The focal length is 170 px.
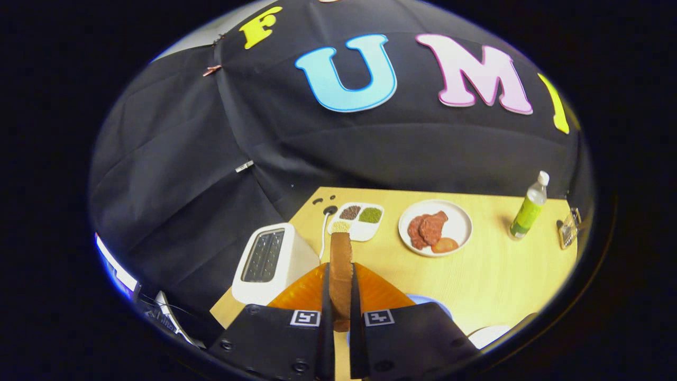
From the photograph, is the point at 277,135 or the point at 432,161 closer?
the point at 432,161

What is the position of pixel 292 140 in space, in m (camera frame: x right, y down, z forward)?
(-0.217, -0.282, 0.690)

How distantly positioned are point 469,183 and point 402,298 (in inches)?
23.16

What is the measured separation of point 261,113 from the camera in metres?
0.64

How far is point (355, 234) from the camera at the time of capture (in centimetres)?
46.7

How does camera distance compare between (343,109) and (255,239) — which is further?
(343,109)

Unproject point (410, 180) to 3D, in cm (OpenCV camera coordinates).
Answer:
(24.3, -7.2, 59.4)

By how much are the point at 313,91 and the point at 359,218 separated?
1.688 ft

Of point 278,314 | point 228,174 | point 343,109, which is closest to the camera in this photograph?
point 278,314

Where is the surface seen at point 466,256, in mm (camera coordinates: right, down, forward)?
(290, 160, 310)

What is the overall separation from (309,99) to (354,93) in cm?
17.6

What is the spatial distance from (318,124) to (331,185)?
12.68 inches

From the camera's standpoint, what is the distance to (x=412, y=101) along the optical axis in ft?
1.32

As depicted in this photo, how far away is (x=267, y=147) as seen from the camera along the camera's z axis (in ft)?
2.49

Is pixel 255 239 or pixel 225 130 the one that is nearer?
pixel 255 239

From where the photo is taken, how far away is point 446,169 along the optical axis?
1.646ft

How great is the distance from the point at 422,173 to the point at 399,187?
11.4 centimetres

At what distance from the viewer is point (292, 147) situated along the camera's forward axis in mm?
720

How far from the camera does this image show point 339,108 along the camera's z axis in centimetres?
50.6

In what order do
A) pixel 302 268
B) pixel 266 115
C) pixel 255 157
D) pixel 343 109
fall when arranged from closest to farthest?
pixel 302 268 < pixel 343 109 < pixel 266 115 < pixel 255 157

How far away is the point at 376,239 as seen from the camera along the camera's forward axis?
443mm

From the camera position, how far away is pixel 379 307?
0.08 meters

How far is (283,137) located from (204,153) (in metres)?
0.40
